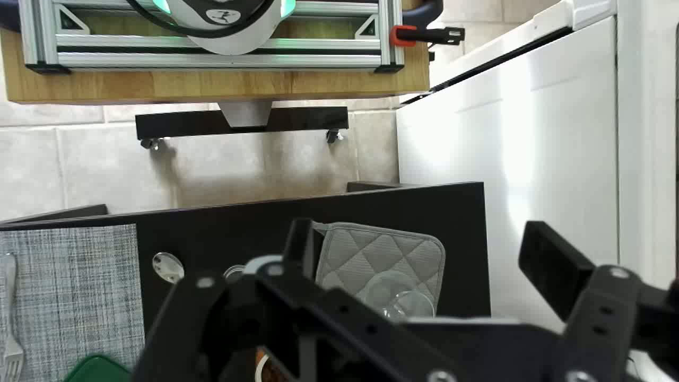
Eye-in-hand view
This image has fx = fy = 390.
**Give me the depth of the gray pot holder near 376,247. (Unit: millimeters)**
around 618 mm

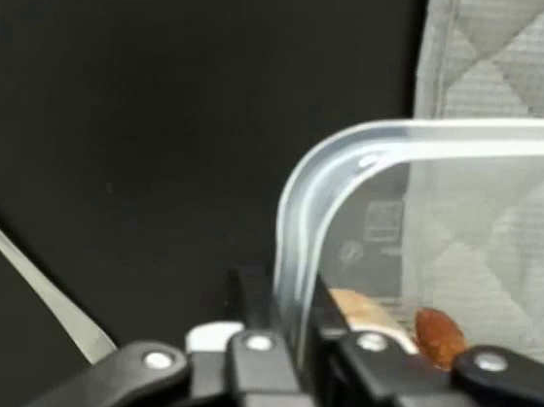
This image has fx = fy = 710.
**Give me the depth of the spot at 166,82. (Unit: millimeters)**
around 292 mm

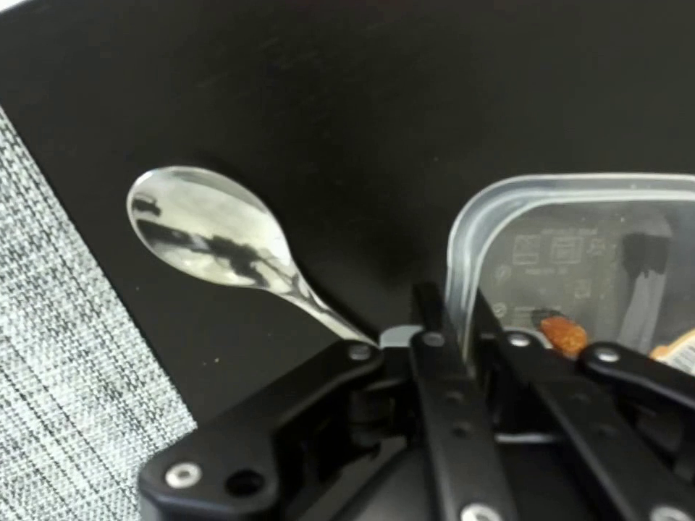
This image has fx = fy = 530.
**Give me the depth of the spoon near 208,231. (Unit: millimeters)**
around 161 mm

